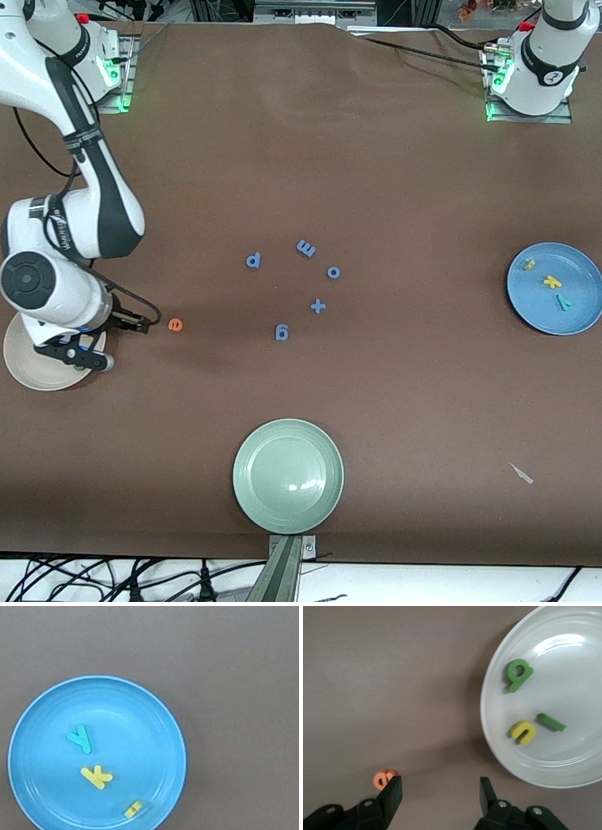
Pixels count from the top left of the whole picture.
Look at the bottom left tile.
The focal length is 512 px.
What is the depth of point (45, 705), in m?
0.563
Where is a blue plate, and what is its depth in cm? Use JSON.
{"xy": [54, 809], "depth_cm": 59.1}
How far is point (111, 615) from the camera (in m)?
0.562
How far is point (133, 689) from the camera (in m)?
0.560
